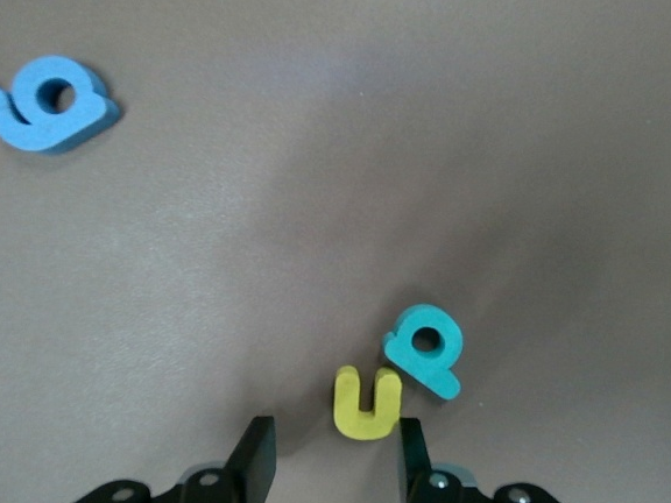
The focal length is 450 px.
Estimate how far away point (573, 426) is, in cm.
17.2
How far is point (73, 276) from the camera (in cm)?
15.2
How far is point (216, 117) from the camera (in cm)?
15.0
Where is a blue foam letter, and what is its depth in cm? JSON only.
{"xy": [28, 120], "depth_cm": 13.8}
